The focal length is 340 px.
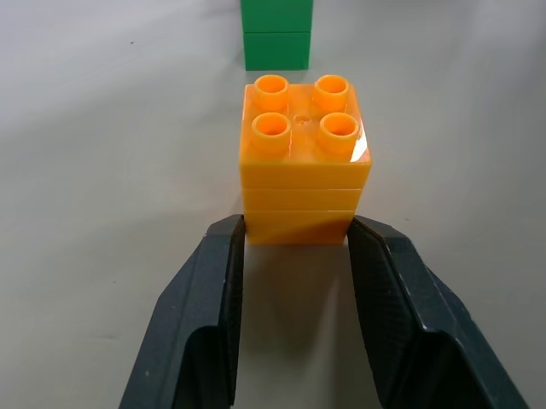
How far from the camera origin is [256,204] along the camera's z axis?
0.312 ft

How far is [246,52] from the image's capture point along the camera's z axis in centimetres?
17.5

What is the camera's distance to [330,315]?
3.80 inches

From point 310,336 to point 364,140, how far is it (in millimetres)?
56

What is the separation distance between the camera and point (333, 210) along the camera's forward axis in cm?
9.5

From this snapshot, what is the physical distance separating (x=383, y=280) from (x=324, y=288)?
3.1 centimetres

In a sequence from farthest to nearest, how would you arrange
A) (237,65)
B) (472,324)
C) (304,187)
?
(237,65)
(304,187)
(472,324)

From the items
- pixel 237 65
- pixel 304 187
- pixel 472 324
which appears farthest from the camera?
pixel 237 65

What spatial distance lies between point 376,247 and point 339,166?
21mm

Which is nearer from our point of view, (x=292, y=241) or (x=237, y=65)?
(x=292, y=241)

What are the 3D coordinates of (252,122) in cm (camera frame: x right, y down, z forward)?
(-0.6, -2.3, 9.2)

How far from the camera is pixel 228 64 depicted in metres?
0.19

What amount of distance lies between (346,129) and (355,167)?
0.01 meters

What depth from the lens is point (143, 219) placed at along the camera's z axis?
12.2 centimetres

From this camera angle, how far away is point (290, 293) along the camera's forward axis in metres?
0.10

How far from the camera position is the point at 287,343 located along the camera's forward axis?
9.4 centimetres

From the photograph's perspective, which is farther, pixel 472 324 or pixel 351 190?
pixel 351 190

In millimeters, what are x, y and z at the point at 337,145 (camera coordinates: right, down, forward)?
(15, -15, 81)

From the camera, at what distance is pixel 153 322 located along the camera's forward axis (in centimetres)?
6.0

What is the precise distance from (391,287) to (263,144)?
4.3cm

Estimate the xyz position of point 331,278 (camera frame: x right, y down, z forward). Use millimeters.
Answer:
(17, 22, 101)

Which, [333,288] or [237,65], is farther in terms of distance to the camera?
[237,65]

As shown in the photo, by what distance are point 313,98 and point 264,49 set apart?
9.3 cm
